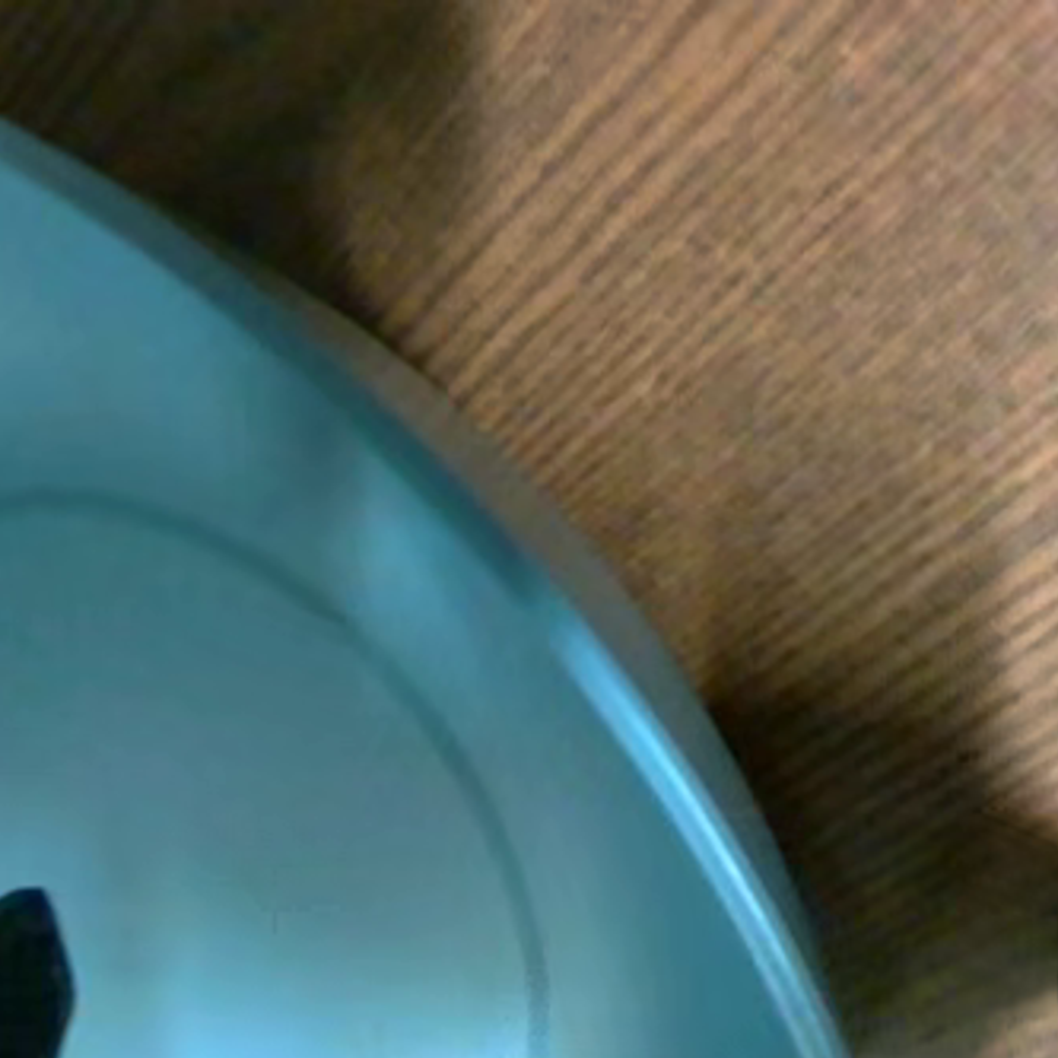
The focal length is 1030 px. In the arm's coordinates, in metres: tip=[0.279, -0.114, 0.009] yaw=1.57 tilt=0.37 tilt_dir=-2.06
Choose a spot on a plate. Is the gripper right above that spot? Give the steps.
Plate: pixel (58, 592)
Where the gripper would land: (575, 882)
Error right in the image ≈ -0.065 m
Error up in the image ≈ 0.024 m
Image right, in the arm's axes = (cos(yaw), sin(yaw)) = (cos(1.57), sin(1.57)) = (0.001, 1.000)
Image up, in the arm's axes = (-sin(yaw), cos(yaw)) = (-1.000, 0.001)
Move = error right × image right + error up × image up = -0.065 × (0.001, 1.000) + 0.024 × (-1.000, 0.001) = (-0.024, -0.065) m
Goal = tip + move = (0.279, -0.114) + (-0.024, -0.065) = (0.255, -0.179) m
Distance to move = √((-0.024)² + (-0.065)²) = 0.069 m
Lined up (within 0.02 m)? 0.069 ≥ 0.02, so no
